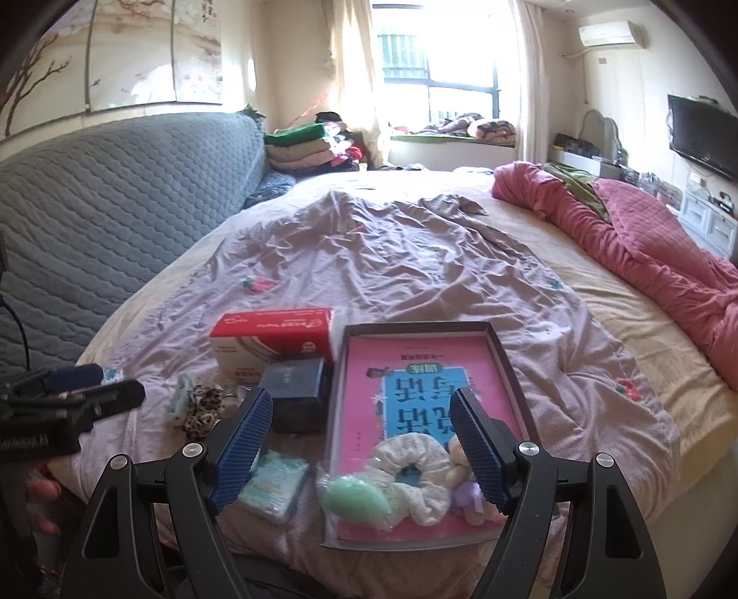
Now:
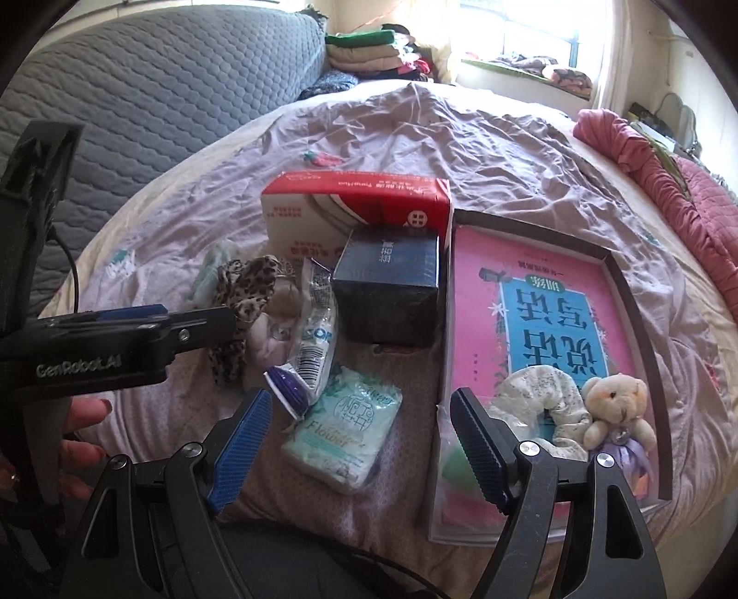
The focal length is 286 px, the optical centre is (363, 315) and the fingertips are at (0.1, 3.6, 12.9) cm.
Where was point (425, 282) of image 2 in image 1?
[308, 393]
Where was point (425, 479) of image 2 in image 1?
[325, 514]
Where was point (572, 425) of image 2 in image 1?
[432, 472]
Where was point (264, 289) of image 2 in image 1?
[216, 407]
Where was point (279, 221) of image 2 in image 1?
[223, 355]
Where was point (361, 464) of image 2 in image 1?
[281, 503]
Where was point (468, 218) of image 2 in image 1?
[358, 330]
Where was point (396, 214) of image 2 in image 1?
[295, 345]
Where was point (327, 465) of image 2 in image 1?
[261, 505]
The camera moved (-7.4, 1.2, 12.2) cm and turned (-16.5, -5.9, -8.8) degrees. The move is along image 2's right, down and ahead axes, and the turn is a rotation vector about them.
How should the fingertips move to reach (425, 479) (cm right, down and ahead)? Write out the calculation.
Match in image 1: (325, 514)
Lens distortion: too large to triangulate
Depth by eye ≈ 15.9 cm
Right of the camera ≈ 4.0 cm
Down from the camera ≈ 10.6 cm
From the fingertips = (right, down, depth) - fingertips = (4.0, 10.6, 15.9) - (0.1, 3.6, 12.9) = (3.9, 7.0, 3.0) cm
Between the fingers? no
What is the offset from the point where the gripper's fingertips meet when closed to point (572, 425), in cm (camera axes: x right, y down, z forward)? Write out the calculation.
Match in image 1: (432, 472)
Lens distortion: too large to triangulate
Depth by eye ≈ 15.2 cm
Right of the camera ≈ 14.9 cm
Down from the camera ≈ 7.9 cm
From the fingertips = (right, down, depth) - fingertips = (14.9, 7.9, 15.2) - (0.1, 3.6, 12.9) = (14.8, 4.3, 2.3) cm
Between the fingers? no
